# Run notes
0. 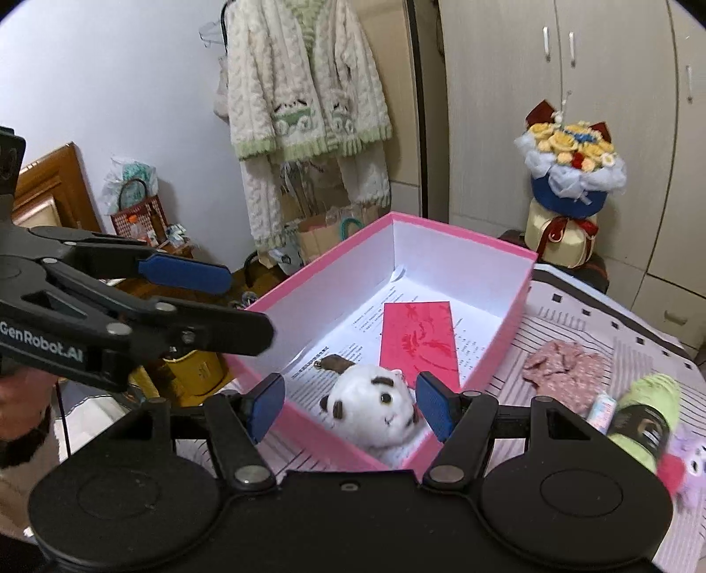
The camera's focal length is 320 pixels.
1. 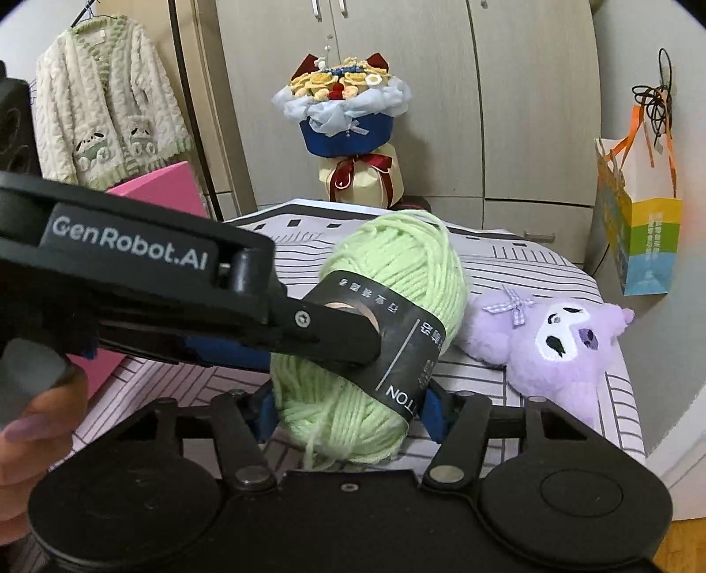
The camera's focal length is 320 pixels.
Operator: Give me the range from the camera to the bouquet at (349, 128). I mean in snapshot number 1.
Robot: 57.6 cm
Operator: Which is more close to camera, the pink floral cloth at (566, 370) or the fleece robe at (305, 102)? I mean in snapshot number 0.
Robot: The pink floral cloth
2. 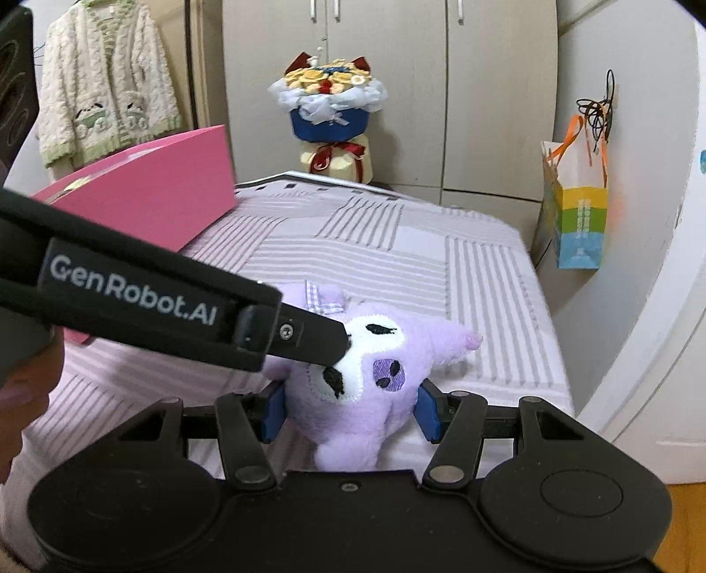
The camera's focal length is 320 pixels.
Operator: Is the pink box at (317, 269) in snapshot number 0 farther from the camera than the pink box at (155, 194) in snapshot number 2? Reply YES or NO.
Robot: YES
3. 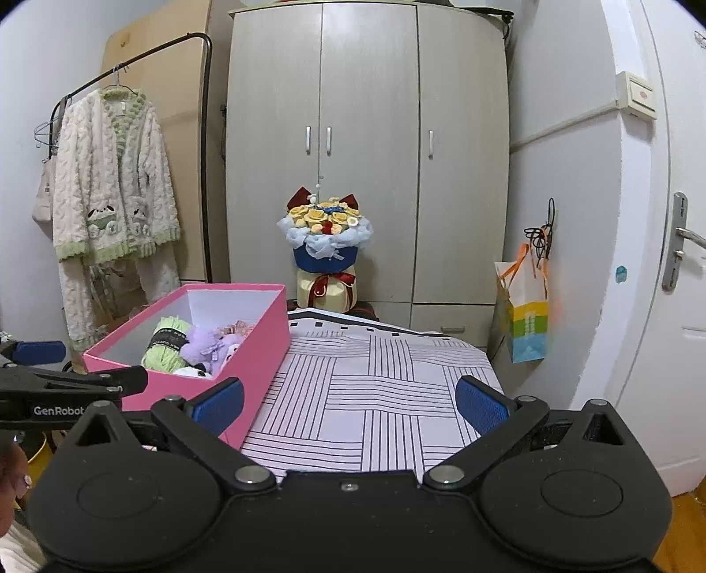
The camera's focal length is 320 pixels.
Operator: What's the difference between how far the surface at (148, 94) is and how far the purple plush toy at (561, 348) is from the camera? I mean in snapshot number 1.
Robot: 66.2 cm
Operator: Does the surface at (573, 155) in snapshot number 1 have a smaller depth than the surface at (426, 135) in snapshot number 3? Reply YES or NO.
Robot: YES
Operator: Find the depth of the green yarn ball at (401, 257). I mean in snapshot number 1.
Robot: 13.2 cm
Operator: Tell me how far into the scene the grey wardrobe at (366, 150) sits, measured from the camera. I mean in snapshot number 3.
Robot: 106.7 cm
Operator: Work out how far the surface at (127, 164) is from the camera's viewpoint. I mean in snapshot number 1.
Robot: 81.8 cm
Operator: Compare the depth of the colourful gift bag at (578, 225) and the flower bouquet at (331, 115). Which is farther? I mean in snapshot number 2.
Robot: The flower bouquet
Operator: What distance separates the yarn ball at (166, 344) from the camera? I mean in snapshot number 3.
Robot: 38.7 cm
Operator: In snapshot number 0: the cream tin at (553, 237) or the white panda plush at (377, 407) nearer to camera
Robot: The white panda plush
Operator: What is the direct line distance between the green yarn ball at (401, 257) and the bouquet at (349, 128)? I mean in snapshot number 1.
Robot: 55.2 cm
